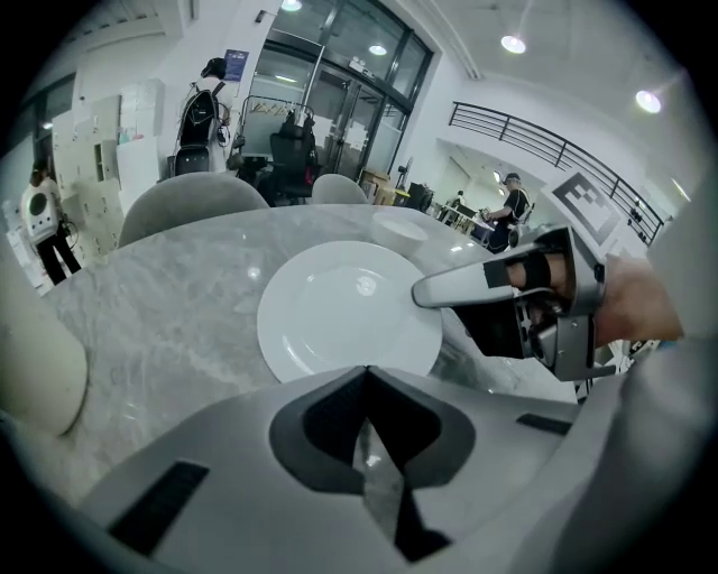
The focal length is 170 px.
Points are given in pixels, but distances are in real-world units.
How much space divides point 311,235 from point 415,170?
470.4 cm

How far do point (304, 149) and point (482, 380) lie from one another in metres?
2.727

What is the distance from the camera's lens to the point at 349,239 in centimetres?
28.3

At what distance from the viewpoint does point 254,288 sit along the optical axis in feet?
0.486

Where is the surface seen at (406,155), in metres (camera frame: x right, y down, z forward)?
(1.030, -3.111, 3.428)

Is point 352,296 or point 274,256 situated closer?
point 352,296

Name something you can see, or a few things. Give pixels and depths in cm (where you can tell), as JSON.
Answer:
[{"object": "white plate", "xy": [336, 314], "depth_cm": 14.3}, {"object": "grey marble table", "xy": [158, 309]}, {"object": "small bowl", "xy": [402, 228]}]

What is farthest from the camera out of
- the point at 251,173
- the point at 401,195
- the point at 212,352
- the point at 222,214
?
the point at 401,195

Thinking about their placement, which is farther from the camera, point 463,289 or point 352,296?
point 352,296

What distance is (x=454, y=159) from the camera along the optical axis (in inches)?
152.47

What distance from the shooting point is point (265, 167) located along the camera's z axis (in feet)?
7.153

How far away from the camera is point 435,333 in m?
0.139

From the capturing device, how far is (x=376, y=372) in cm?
9.6

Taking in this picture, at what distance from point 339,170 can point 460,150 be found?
3.354 meters

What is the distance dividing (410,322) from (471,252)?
49.2cm

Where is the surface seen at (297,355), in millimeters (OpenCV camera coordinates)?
(-52, 56, 122)

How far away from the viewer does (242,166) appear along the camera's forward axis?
1874mm

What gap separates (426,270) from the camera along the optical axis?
284 mm
